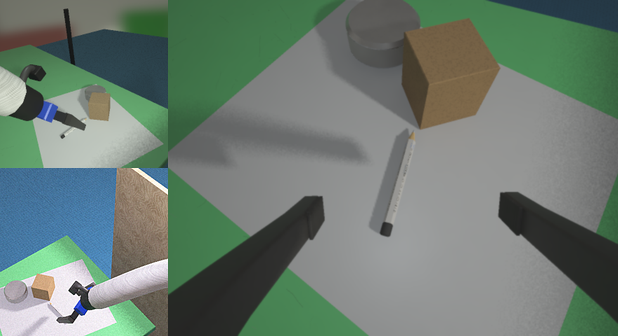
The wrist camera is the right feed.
Tell me the distance between the camera and the spot at (454,154). (in inches) -> 9.8 in.
Find the distance between the can at (381,31) and the camera. (in inches) -> 10.6 in.
Need to know the nearer one: the spot at (347,45) or the pencil at (398,187). -> The pencil at (398,187).
